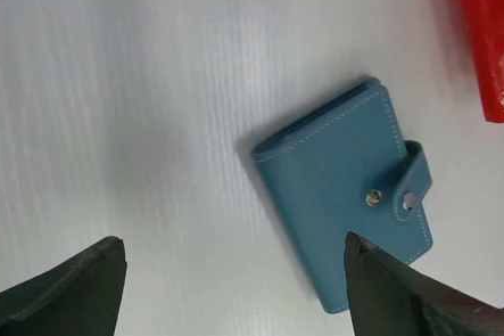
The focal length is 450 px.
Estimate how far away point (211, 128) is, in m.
0.20
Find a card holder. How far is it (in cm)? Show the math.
Pixel: (341, 172)
Edge pixels: (289, 233), (423, 154)
Span in pixels = sqrt((423 - 289)^2 + (233 - 154)^2) = 156 px
True span: about 8.1 cm
Depth = focal length * true span / span in pixels = 450 * 8.1 / 156 = 23.4 cm
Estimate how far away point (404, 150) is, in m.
0.23
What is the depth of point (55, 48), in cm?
17.4
